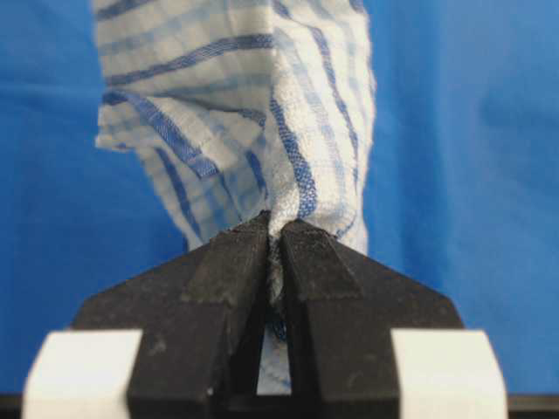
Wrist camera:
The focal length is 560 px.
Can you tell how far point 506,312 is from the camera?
Roughly 0.309 meters
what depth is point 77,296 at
Roughly 0.300 meters
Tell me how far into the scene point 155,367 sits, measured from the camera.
Roughly 0.076 meters
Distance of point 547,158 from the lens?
Roughly 0.327 meters
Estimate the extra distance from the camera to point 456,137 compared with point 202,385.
Roughly 0.260 meters
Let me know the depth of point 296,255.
Roughly 0.119 meters
